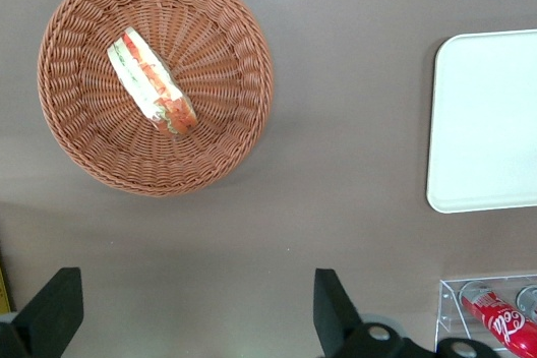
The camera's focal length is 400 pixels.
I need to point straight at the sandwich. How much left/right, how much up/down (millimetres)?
left by 74 millimeters, then up by 79 millimeters
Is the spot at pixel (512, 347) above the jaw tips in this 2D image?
no
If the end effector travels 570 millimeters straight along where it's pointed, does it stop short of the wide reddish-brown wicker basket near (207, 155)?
no
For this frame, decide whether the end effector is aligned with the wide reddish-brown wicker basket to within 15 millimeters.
no
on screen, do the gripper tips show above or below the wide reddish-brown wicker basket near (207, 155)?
below
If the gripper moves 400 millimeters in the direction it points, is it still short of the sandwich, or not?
no
